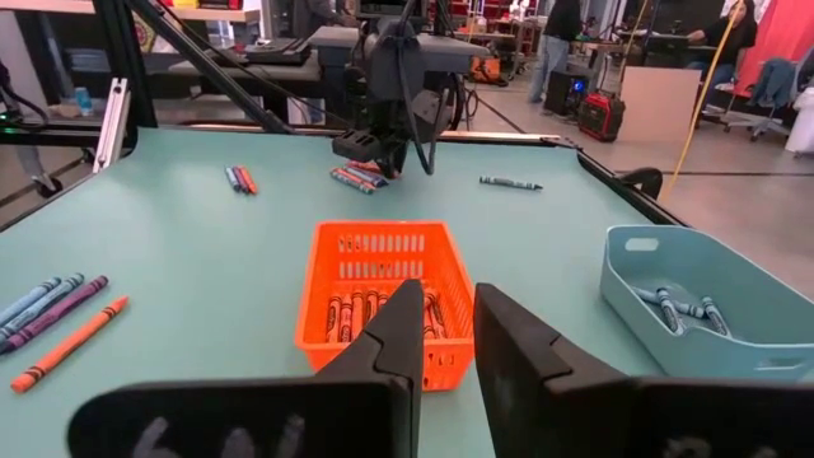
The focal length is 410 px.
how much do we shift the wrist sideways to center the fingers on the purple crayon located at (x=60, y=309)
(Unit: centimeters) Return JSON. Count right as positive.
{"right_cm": -27.7}
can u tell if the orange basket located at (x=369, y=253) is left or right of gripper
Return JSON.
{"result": "left"}
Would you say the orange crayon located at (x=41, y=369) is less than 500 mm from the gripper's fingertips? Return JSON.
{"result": true}
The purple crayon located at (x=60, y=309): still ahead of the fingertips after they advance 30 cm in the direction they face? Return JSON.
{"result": false}
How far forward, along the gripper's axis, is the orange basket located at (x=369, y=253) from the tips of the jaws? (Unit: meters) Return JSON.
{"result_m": 0.232}
